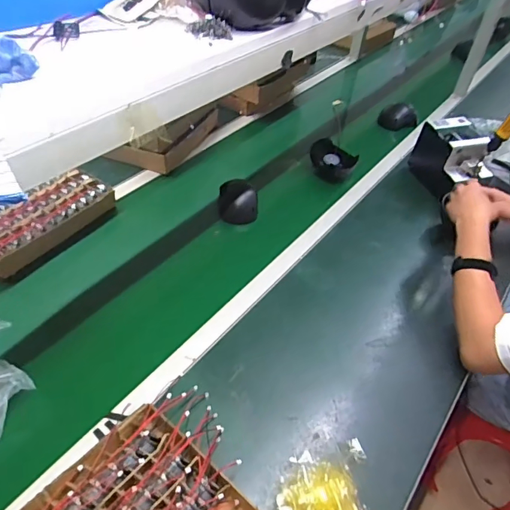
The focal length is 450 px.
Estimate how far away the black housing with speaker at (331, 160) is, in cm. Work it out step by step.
Edges: (310, 148), (351, 172)
Physical size ≈ 12.7 cm
Size in the image = sqrt((351 - 310)^2 + (172 - 148)^2) = 48 px
Distance from the camera = focal length * physical size / size in the image = 450 * 12.7 / 48 = 119.1 cm
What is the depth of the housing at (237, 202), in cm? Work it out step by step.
Edges: (237, 178), (237, 225)
Physical size ≈ 11.2 cm
Size in the image = 225 - 178 = 47 px
Distance from the camera = focal length * physical size / size in the image = 450 * 11.2 / 47 = 107.2 cm
